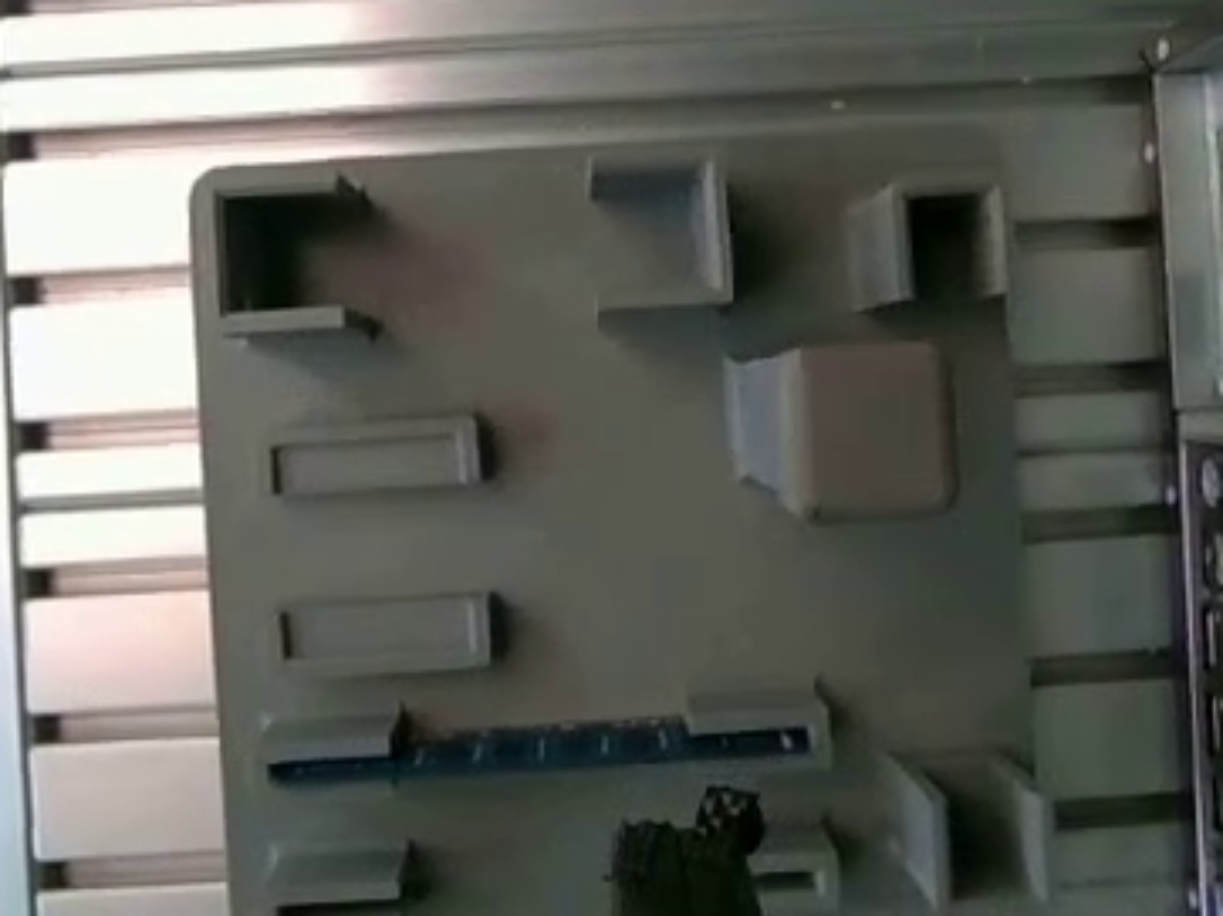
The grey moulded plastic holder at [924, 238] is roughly 4.2 cm across.
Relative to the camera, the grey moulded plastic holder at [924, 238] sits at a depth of 34.7 cm.
